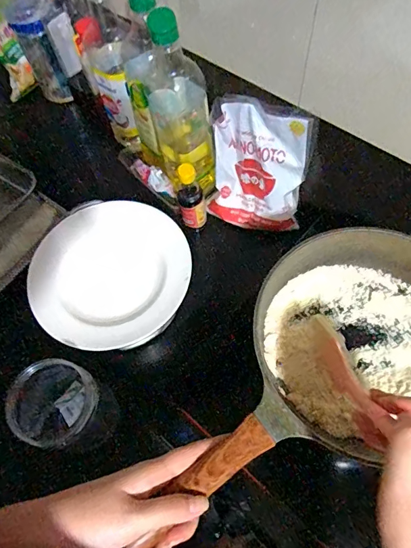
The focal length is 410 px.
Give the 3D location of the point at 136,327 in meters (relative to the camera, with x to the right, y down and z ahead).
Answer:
(-0.087, 0.066, 0.513)

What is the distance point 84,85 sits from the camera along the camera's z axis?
2.648 feet

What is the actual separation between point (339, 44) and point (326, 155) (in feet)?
0.51

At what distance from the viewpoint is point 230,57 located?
0.54 meters

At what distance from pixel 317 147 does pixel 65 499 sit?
490 millimetres

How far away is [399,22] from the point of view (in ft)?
1.23

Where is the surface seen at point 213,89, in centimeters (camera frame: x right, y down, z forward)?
(1.2, -25.8, 57.3)

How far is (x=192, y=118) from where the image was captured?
62.9 centimetres

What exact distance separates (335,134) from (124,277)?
335mm

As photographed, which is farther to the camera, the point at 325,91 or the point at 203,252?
the point at 203,252

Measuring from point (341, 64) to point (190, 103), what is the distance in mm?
231

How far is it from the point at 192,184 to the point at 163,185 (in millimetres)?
89

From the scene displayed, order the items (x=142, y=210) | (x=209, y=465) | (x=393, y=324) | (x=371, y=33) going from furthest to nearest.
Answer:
(x=142, y=210) > (x=393, y=324) > (x=371, y=33) > (x=209, y=465)

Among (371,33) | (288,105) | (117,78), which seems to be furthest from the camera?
(117,78)

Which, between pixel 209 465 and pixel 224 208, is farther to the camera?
pixel 224 208

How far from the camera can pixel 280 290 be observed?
47.6cm

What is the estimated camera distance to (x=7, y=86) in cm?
85.7

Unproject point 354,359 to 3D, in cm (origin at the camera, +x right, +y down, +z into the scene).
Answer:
(16.4, 9.4, 45.1)

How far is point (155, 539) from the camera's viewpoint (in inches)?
12.44

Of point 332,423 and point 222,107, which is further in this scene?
point 222,107

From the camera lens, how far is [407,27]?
37.7 centimetres

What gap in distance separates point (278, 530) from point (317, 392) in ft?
0.62

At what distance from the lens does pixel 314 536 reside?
46.9cm
